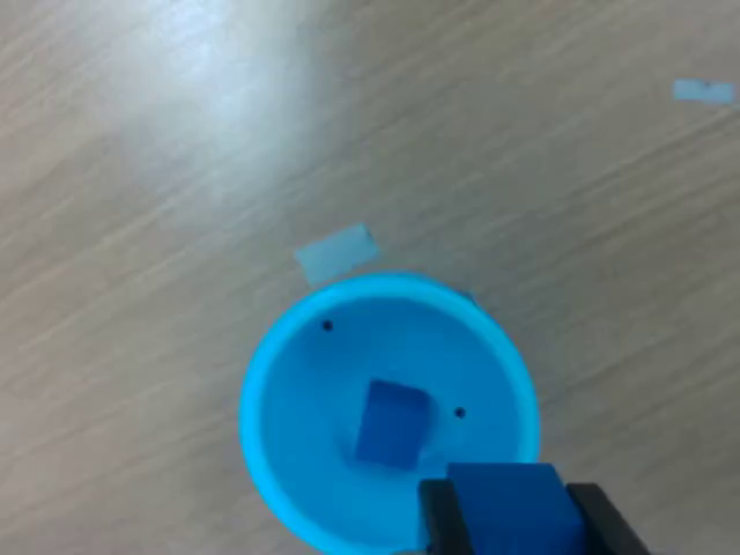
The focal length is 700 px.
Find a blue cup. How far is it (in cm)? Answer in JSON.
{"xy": [306, 428], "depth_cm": 27.6}
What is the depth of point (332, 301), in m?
0.229
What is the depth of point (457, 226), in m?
0.295
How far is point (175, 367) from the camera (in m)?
0.313
